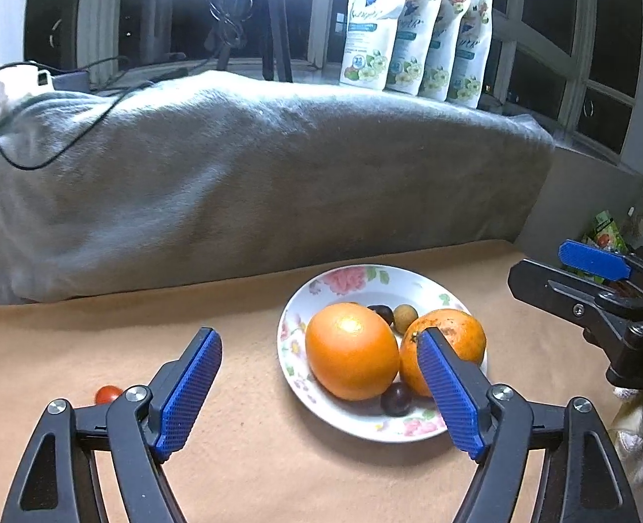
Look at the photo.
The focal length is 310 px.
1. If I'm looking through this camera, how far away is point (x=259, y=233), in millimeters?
Roughly 259 millimeters from the viewpoint.
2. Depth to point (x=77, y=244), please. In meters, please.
0.200 meters.
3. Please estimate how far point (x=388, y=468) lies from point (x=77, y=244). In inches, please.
The distance is about 12.0 inches.
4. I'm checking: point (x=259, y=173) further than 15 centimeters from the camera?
yes
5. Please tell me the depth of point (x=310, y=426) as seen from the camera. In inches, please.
Point (x=310, y=426) sits about 8.0 inches away.
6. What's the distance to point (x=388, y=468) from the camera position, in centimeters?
I'd say 17.8 centimeters.
